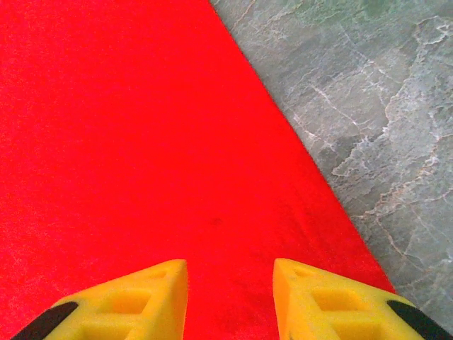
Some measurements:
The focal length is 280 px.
Expressed in the hand's own frame, the displacement to the red fabric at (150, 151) is 45 mm to the left, 13 mm up and 75 mm forward.
